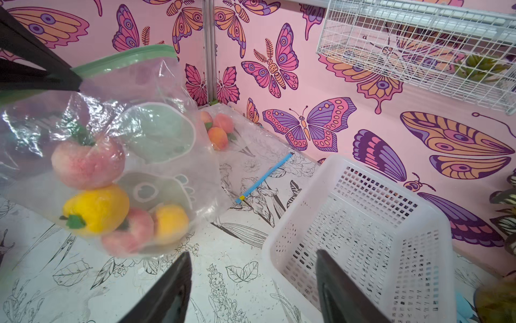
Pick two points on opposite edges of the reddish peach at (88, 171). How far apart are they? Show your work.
Actual size ~ 5.4 cm
Edges: (87, 145), (90, 189)
Apparent size = sqrt((90 - 87)**2 + (189 - 145)**2) = 44 px
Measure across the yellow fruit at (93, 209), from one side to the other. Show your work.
Actual size ~ 5.8 cm
Edges: (89, 190), (100, 234)
Apparent size = sqrt((100 - 89)**2 + (234 - 190)**2) = 45 px
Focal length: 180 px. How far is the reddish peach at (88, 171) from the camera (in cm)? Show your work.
Depth = focal length * actual size / apparent size = 180 * 5.4 / 44 = 22.1 cm
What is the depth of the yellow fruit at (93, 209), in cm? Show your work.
Depth = focal length * actual size / apparent size = 180 * 5.8 / 45 = 23.2 cm
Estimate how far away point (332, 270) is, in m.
0.08
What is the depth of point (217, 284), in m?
0.35
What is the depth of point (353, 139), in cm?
53.3
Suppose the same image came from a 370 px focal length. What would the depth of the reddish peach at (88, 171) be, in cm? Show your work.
Depth = focal length * actual size / apparent size = 370 * 5.4 / 44 = 45.4 cm
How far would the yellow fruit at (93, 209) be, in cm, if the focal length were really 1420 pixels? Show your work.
Depth = focal length * actual size / apparent size = 1420 * 5.8 / 45 = 183.0 cm
